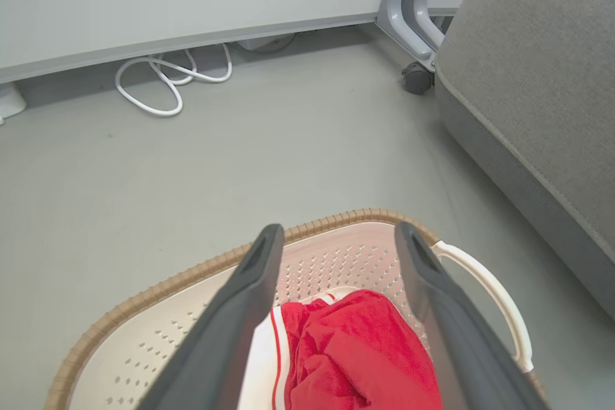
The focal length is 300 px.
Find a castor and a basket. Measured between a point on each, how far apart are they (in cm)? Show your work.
Castor: pixel (416, 78), depth ≈ 60.5 cm
Basket: pixel (160, 290), depth ≈ 19.8 cm
Gap in the image plane ≈ 41.8 cm
Depth gap = 60.5 - 19.8 = 40.7 cm
Straight-line distance = √(gap in the image plane² + depth gap²) = √(41.8² + 40.7²) = 58.3 cm
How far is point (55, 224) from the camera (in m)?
0.356
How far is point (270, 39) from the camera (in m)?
0.603
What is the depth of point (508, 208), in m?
0.507
